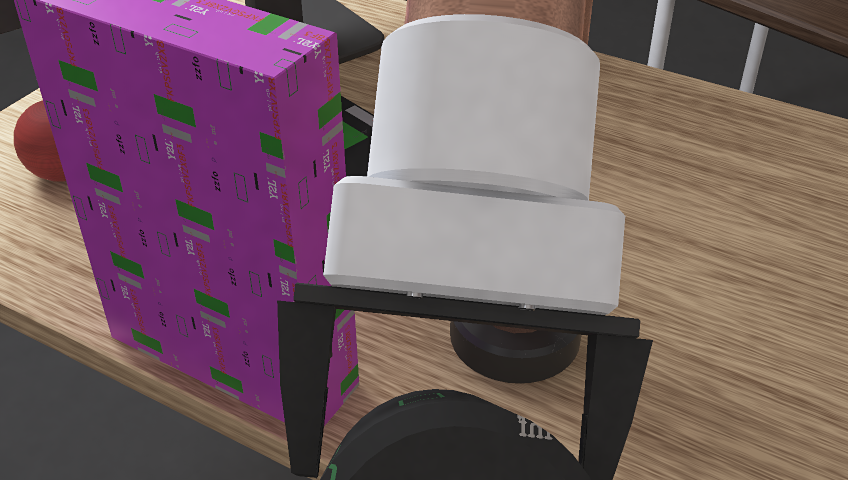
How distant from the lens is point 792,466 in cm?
67.7

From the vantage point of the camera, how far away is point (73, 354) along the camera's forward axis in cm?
78.7

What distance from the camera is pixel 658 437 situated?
696 millimetres

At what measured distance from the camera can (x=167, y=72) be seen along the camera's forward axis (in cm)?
55.1

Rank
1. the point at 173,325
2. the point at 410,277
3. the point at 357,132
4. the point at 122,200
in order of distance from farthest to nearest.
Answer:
the point at 357,132 → the point at 173,325 → the point at 122,200 → the point at 410,277

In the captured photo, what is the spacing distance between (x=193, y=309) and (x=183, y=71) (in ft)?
0.654

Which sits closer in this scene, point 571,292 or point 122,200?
point 571,292

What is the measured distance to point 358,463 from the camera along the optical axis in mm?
252

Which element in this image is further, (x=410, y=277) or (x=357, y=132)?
(x=357, y=132)

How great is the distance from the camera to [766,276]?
2.705 feet

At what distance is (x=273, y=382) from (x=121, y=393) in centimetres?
94.4

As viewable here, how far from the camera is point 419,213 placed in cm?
29.4

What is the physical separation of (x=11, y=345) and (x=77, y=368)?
0.131 m

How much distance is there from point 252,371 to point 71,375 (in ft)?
3.254

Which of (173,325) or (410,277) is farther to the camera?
(173,325)

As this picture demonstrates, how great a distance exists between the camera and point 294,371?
30.9cm

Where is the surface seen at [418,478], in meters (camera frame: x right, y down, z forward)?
(-0.001, 0.060, 0.251)

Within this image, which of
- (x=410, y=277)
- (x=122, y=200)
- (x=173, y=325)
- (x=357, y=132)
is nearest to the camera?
(x=410, y=277)

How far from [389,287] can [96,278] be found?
1.619 feet

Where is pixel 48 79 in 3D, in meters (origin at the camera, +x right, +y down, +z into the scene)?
(-0.233, -0.100, 0.615)

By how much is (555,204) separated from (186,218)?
37.8 centimetres

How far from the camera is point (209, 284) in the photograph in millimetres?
654

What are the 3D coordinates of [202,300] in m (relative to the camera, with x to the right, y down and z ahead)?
(-0.149, 0.041, 0.670)
